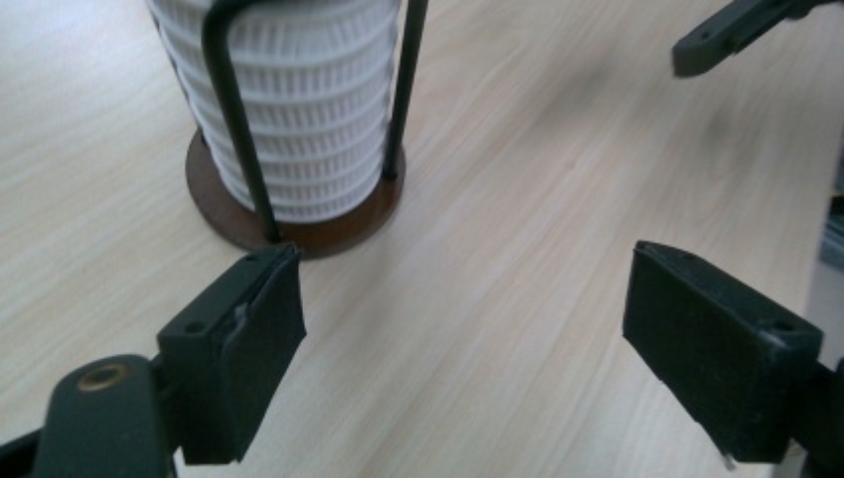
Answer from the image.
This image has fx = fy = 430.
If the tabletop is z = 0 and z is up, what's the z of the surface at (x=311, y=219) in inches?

0.6 inches

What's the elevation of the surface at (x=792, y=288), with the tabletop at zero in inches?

0.0 inches

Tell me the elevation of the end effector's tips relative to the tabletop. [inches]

3.6 inches

